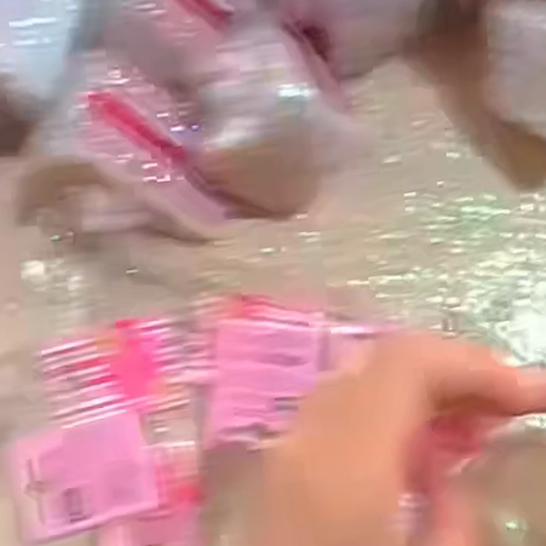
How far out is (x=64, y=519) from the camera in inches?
13.42

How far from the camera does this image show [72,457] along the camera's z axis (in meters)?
0.350

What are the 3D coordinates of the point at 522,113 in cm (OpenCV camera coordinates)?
(11.3, -7.1, 38.7)

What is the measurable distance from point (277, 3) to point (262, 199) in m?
0.089

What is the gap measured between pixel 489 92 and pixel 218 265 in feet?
0.485

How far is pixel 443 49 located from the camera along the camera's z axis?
39.2cm

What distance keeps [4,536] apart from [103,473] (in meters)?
0.051

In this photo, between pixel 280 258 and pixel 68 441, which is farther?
pixel 280 258

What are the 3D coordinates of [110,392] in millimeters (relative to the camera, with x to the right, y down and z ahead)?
(-73, 55, 363)

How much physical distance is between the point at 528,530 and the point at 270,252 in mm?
171

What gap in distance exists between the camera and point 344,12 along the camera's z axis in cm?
38.2

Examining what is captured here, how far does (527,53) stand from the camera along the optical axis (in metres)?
0.373

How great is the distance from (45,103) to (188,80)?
6.6cm

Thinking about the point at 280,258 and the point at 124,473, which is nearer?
the point at 124,473

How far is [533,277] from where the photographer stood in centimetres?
39.8

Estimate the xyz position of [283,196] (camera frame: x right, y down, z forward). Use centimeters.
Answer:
(0.5, -3.4, 39.2)

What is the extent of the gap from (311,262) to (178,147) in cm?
8.2

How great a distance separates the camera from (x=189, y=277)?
38.2 centimetres

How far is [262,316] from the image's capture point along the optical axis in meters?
0.379

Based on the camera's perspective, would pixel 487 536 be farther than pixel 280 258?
No

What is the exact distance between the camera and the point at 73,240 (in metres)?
0.373
